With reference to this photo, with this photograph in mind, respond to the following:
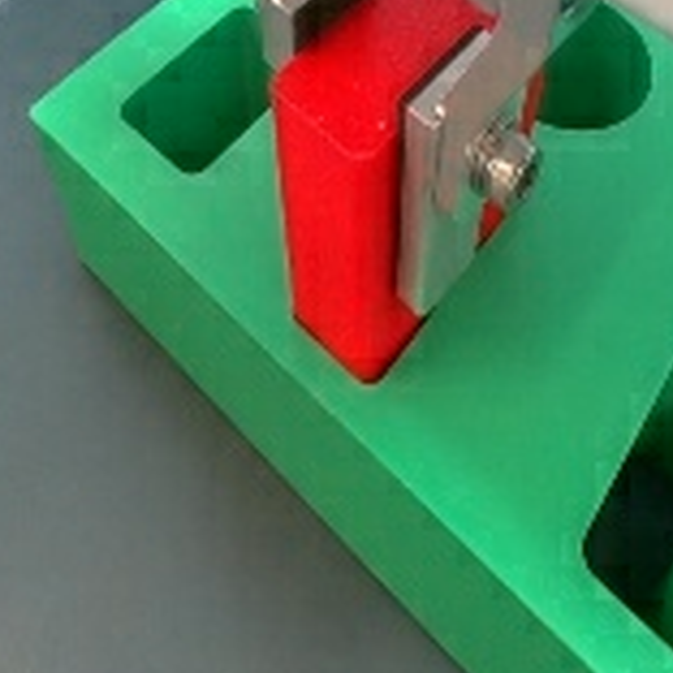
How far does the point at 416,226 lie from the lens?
0.123 meters

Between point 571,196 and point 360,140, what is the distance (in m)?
0.086

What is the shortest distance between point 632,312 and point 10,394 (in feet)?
0.597

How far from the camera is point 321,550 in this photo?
18.8 cm

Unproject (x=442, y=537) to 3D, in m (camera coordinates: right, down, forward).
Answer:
(0.022, 0.032, 0.142)

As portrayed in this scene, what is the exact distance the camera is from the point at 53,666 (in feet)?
0.570

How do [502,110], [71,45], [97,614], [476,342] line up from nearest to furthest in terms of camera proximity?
[502,110] → [476,342] → [97,614] → [71,45]

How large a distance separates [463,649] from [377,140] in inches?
3.85

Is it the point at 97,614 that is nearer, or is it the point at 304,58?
the point at 304,58

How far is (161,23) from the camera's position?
0.214m

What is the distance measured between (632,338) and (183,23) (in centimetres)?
15.1

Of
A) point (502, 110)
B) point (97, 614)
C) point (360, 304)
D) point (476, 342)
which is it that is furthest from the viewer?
point (97, 614)

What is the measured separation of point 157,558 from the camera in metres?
0.187

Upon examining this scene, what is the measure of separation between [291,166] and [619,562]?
126 mm

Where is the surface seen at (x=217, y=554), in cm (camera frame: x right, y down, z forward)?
(-3.3, 4.6, 18.8)

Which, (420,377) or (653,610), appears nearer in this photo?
(420,377)

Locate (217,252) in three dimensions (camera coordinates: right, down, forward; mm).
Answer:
(-30, -16, 171)

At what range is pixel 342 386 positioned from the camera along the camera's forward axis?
154 mm

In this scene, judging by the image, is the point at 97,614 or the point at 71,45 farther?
the point at 71,45

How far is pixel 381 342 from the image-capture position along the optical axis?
0.147 metres

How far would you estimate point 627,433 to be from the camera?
147 mm

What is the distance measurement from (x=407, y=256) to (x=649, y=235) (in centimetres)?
8.0

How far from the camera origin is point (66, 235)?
24.2 centimetres
